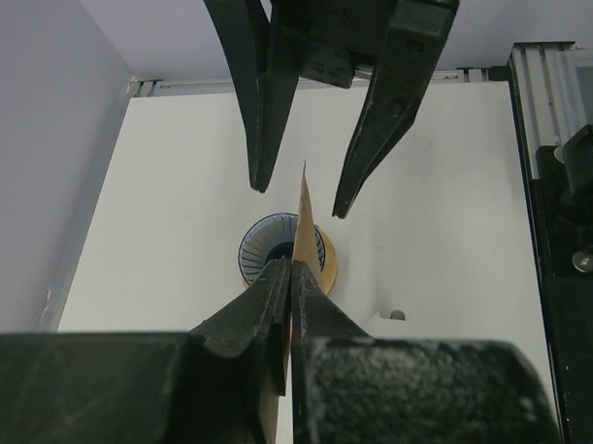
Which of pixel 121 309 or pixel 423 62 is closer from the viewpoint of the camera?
pixel 423 62

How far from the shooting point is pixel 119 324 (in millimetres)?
576

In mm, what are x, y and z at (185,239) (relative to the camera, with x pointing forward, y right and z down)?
(611, -177, 29)

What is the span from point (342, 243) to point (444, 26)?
0.44 m

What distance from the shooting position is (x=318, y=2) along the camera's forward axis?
0.16m

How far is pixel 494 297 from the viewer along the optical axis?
1.626 feet

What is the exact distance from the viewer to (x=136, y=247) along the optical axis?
622 millimetres

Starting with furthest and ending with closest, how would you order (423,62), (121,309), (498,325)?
1. (121,309)
2. (498,325)
3. (423,62)

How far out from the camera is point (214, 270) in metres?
0.58

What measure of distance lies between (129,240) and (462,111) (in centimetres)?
58.7

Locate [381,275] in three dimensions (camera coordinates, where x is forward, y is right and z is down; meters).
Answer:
(0.533, 0.120, 0.076)

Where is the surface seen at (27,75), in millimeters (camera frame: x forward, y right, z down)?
(564, -397, -217)

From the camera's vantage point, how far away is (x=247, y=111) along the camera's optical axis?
0.20 meters

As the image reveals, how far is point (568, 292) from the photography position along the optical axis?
0.48m

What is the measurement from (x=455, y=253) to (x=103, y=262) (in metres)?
0.55

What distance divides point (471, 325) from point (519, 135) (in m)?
0.32

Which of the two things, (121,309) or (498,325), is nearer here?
(498,325)

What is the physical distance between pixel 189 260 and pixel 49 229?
0.24 metres

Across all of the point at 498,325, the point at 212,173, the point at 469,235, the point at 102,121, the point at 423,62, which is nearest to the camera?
the point at 423,62

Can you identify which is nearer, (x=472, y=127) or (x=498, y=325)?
(x=498, y=325)

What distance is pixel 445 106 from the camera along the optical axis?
0.62 meters

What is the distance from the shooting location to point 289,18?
7.29 inches

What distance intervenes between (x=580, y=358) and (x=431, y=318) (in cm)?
17.9
